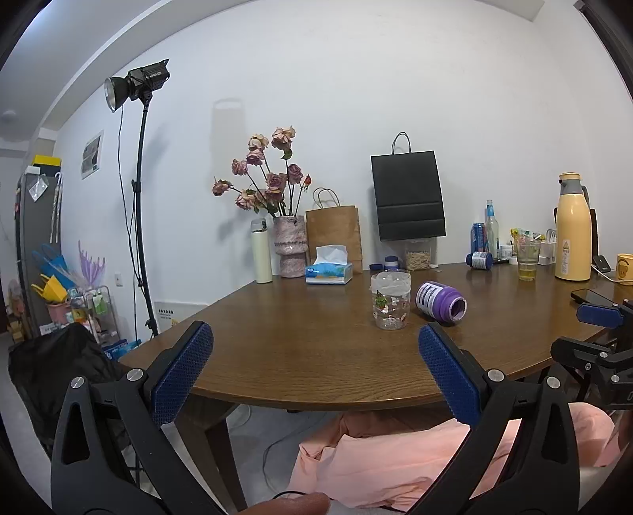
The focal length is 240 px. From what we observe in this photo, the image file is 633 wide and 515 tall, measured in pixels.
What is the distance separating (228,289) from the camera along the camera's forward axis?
3.726ft

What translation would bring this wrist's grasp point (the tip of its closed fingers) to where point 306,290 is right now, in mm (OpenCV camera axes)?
(-25, 80, 611)

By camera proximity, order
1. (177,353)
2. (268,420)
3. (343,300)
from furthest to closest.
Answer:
(268,420)
(343,300)
(177,353)

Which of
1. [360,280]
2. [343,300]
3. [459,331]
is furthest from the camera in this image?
[360,280]

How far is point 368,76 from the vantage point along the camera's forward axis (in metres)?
0.914

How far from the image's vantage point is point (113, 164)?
1209mm

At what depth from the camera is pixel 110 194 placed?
123.4 cm

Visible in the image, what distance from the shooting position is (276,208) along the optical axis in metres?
0.930

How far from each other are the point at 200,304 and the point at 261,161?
2.686ft

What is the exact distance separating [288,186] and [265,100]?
519mm

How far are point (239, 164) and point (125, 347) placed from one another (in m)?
1.514

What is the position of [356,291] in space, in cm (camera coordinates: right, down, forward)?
(11.8, 11.0, 68.3)

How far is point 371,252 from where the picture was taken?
3.300ft

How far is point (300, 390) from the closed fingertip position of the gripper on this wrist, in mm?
173

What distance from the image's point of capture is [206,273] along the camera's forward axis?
45.21 inches

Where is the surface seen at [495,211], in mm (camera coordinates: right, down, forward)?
(823, -188, 883)

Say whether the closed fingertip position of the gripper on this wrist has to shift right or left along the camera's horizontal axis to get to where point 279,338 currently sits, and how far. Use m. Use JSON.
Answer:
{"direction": "left", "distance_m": 0.062}

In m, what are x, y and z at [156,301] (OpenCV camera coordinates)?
(-0.964, 0.299, 1.236)

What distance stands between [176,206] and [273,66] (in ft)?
2.950

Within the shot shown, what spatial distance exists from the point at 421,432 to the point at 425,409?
0.121 metres

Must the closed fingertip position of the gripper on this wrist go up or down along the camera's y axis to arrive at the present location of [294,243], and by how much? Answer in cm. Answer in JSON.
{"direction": "up", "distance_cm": 6.8}

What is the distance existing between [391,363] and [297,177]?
2.316ft

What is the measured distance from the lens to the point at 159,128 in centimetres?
112.0

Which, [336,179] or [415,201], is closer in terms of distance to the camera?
[415,201]

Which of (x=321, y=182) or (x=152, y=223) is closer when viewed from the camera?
(x=321, y=182)

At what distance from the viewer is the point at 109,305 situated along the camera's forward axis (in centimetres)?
130.0

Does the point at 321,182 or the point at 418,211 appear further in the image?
the point at 321,182
